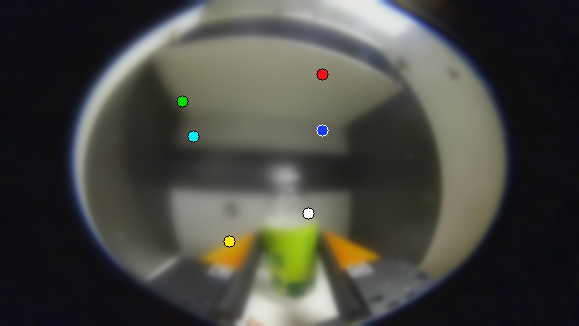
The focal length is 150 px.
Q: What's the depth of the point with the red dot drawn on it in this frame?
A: 8.3 inches
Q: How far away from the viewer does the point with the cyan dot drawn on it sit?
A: 11.2 inches
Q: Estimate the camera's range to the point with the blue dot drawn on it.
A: 15.0 inches
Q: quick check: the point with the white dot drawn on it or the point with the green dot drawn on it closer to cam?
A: the point with the white dot drawn on it
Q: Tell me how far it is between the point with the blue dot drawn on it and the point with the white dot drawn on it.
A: 12.2 inches
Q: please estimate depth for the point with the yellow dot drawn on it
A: 10.5 inches
